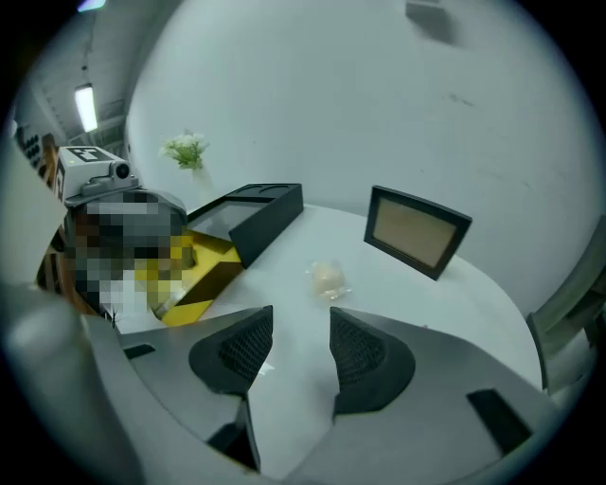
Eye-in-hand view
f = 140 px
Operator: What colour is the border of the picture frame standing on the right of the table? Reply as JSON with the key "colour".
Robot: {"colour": "black"}
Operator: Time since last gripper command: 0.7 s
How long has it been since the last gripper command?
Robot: 0.7 s
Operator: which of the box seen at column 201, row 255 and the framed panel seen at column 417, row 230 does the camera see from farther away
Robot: box
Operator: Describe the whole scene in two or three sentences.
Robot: A two-jawed gripper reaches over a white table against a pale wall. On the table are a small wrapped item, a dark picture frame, and a black and gold box that is open. To the left are some white flowers and a pixelated area beneath a small camera device.
